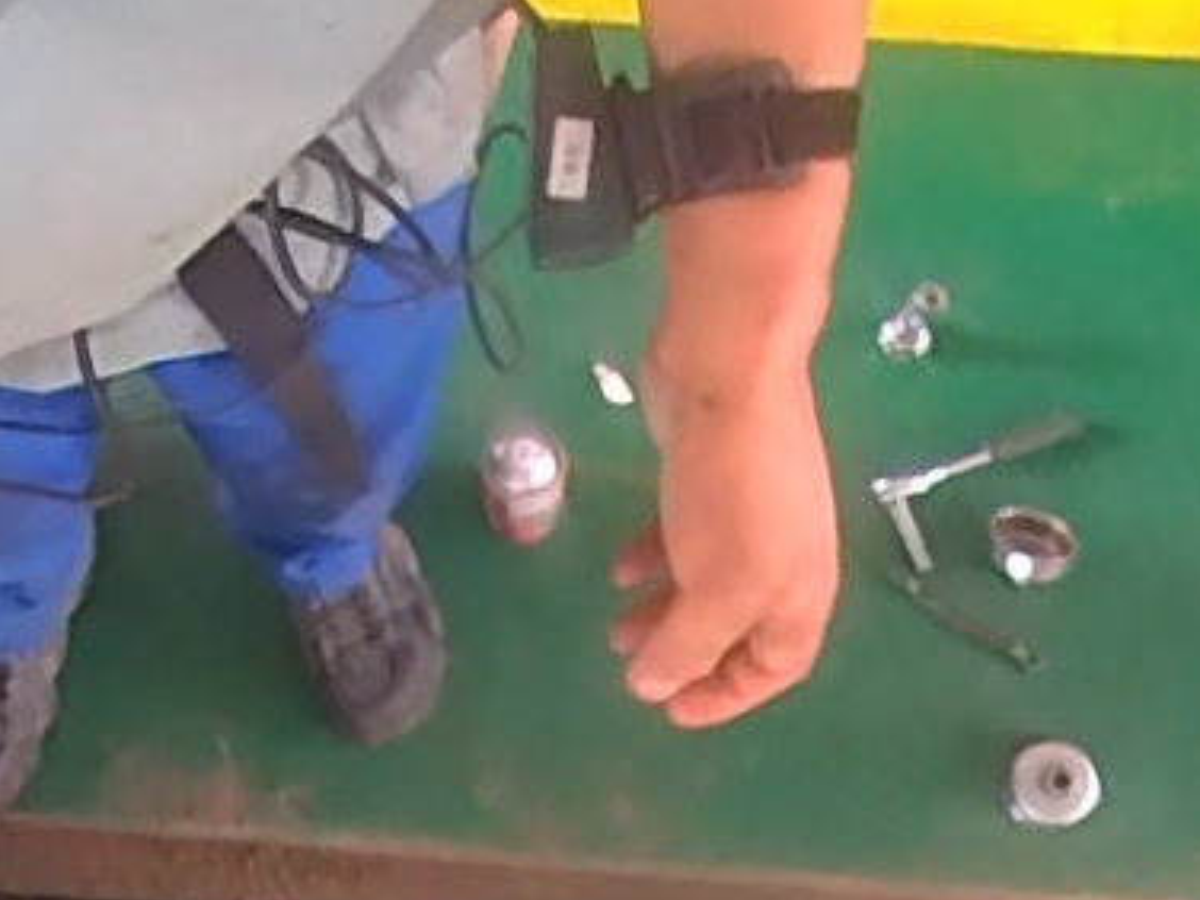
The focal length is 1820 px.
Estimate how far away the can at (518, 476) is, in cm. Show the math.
Endpoints: (524, 422), (524, 544)
True size ≈ 9.7 cm
Apparent size = 544 - 422 = 122 px
Depth = focal length × true size / apparent size = 1820 × 9.7 / 122 = 144.7 cm
